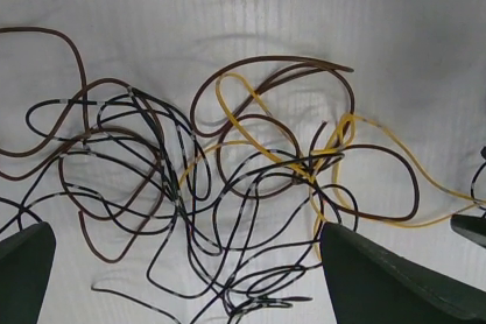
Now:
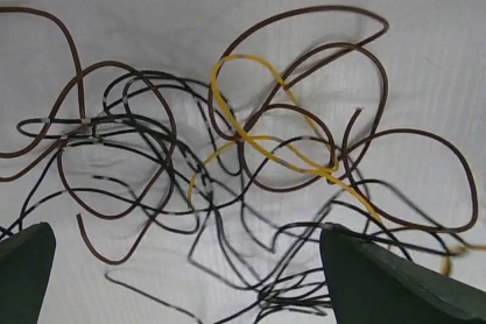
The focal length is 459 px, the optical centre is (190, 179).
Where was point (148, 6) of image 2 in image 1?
[142, 29]
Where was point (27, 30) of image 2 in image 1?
[37, 49]
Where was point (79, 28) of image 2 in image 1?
[83, 47]
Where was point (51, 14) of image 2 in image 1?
[61, 32]
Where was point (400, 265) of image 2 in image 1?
on the gripper
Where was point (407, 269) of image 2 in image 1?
on the gripper
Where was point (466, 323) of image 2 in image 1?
on the gripper
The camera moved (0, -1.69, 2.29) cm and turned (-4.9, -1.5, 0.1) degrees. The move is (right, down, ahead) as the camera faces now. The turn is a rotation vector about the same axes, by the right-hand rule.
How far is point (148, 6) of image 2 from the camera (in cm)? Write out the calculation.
Match in image 1: (142, 29)
Lens distortion: small
Corrected for the turn = (142, 29) rotated by (4.9, 1.5, -0.1) degrees = (152, -15)
Parallax in y = -15 - 6 = -21 px
Pixels from centre = -15 - 179 = -194 px
Depth = (focal length × move down - pixels from centre × move ahead) / parallax = (459 × (-1.69) - (-194) × 2.29) / (-21) = (-775.71 - (-444.26)) / (-21) = -331.45 / (-21) = 15.8 cm
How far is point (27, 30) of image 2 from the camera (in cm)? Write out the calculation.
Match in image 1: (37, 49)
Lens distortion: small
Corrected for the turn = (37, 49) rotated by (4.9, 1.5, -0.1) degrees = (46, 7)
Parallax in y = 7 - 30 = -23 px
Pixels from centre = 7 - 179 = -172 px
Depth = (focal length × move down - pixels from centre × move ahead) / parallax = (459 × (-1.69) - (-172) × 2.29) / (-23) = (-775.71 - (-393.88)) / (-23) = -381.83 / (-23) = 16.6 cm
